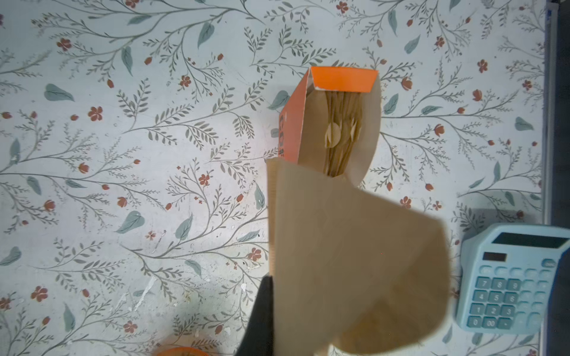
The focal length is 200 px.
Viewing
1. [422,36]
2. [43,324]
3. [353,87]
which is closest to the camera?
[353,87]

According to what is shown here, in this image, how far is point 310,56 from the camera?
0.846ft

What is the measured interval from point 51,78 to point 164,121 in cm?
13.2

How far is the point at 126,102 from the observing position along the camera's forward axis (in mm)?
237

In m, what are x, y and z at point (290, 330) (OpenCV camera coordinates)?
(0.005, 0.047, 0.063)

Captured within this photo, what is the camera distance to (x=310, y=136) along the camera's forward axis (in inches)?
5.94

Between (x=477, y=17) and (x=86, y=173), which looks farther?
(x=477, y=17)

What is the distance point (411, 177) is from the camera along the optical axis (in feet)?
0.883

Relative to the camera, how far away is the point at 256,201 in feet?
0.819

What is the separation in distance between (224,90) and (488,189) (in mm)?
381

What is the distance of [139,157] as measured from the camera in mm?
238

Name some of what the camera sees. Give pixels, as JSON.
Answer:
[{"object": "brown paper coffee filter", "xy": [355, 262]}]

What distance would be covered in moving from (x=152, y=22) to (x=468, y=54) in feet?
1.376

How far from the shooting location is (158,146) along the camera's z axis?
0.240m

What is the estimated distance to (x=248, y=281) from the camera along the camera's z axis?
0.248 meters

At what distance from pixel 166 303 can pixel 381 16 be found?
0.438 metres

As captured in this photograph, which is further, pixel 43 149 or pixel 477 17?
pixel 477 17

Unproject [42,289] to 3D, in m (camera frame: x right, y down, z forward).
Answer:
(-0.264, 0.124, 0.226)
